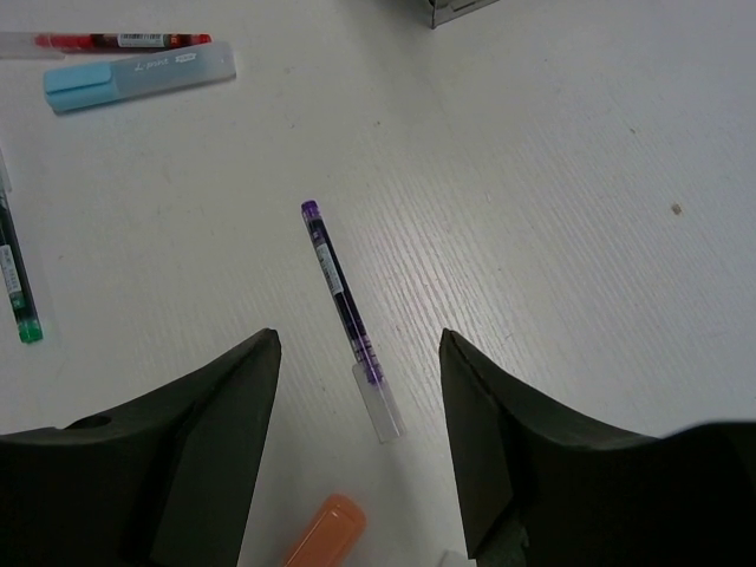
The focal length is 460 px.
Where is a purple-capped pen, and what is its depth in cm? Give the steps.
Location: (369, 372)
Opposite edges: (302, 203), (393, 439)
Apparent size = sqrt((393 - 302)^2 + (439 - 203)^2) = 253 px
True size: about 14.3 cm
Distance from the camera = focal length * true size / apparent size = 460 * 14.3 / 253 = 26.0 cm
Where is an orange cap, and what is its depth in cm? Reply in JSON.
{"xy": [334, 530], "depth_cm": 22.4}
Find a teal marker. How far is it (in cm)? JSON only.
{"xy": [12, 262], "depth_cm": 26.4}
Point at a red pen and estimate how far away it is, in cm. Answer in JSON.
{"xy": [83, 41], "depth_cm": 29.8}
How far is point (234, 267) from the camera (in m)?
0.27
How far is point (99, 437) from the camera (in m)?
0.07
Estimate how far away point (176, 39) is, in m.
0.30
